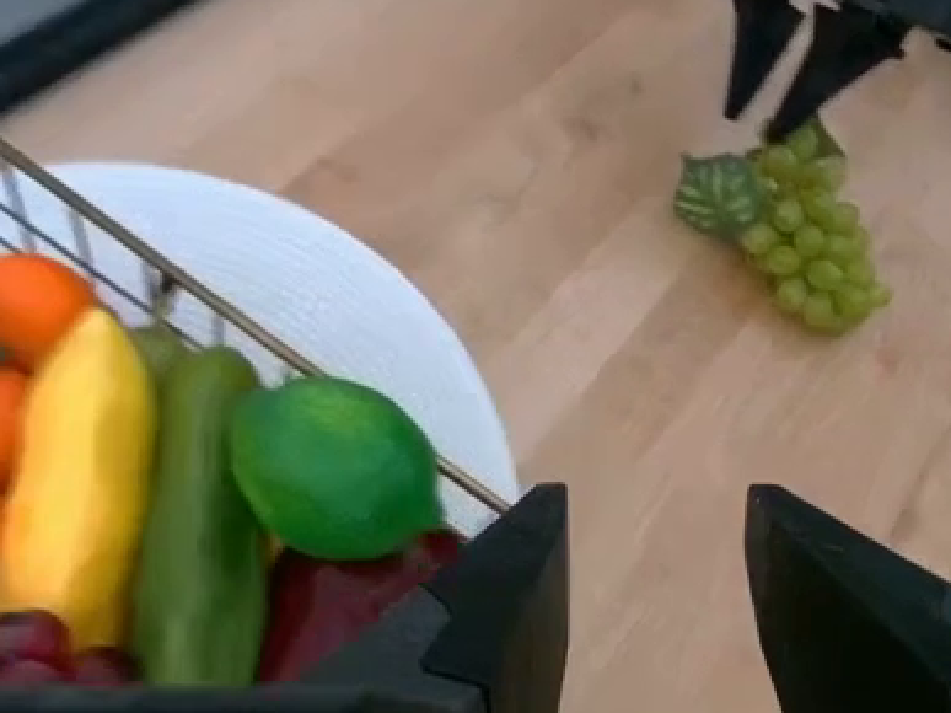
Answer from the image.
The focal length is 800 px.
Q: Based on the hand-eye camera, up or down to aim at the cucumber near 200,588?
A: Down
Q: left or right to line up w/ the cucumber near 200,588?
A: Left
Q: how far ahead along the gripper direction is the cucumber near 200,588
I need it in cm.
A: 10.1 cm
